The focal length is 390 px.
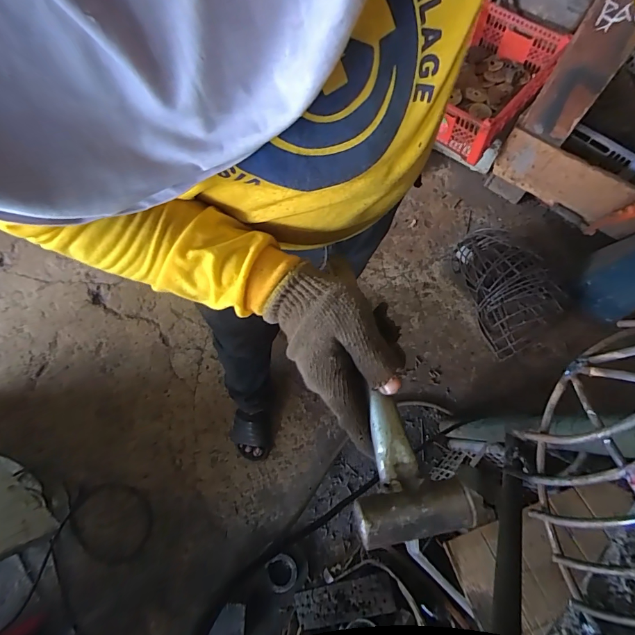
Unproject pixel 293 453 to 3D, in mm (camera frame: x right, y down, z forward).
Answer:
(-68, 386, 1104)

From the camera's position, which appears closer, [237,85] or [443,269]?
[237,85]

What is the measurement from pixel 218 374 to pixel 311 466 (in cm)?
38.5

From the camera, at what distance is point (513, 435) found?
65.9 centimetres

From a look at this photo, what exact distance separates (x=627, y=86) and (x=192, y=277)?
153.3 centimetres

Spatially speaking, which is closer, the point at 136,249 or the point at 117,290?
the point at 136,249

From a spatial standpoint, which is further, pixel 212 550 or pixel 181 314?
pixel 181 314

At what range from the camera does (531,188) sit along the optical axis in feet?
3.952

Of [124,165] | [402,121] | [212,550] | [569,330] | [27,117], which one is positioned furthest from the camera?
[569,330]

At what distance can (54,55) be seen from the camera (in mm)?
168

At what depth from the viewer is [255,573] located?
3.155ft

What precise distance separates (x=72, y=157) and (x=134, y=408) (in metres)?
1.067

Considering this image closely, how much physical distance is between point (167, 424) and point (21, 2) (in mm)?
1113

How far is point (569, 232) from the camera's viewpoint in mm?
1241

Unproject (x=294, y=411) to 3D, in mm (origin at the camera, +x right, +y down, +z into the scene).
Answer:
(-66, 274, 1131)

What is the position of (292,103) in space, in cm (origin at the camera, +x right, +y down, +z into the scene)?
(-1.3, -11.3, 20.6)

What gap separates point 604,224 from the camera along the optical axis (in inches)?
44.59

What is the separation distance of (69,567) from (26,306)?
30.78 inches

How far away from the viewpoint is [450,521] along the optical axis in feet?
0.772

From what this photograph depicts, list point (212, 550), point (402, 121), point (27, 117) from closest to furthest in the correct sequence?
1. point (27, 117)
2. point (402, 121)
3. point (212, 550)

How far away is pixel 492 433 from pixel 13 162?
818mm

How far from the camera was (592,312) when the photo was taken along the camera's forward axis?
3.936ft

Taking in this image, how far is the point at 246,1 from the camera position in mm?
177
